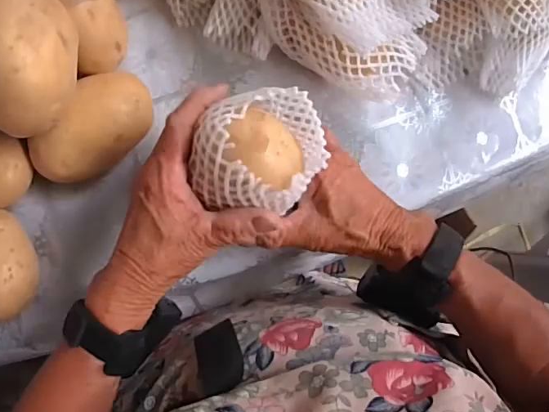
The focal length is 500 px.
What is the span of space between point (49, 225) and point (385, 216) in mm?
275

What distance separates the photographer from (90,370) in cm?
30.0

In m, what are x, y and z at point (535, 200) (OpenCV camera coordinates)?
(0.681, -0.009, 1.180)

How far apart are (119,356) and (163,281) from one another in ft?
0.195

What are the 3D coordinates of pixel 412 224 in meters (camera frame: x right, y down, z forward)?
(0.098, 0.014, 0.347)

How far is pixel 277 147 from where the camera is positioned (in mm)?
291

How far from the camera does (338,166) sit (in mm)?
353

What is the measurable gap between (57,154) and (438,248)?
0.284 meters

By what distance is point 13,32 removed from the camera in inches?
10.51

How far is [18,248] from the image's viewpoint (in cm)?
36.1

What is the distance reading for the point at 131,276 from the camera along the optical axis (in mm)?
305

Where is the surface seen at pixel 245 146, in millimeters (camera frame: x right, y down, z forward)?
(-16, -33, 280)

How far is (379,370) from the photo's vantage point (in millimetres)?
276

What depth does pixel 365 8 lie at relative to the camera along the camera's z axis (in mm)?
330

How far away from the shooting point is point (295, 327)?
0.345 metres

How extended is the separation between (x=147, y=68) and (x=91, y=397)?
27.4 cm
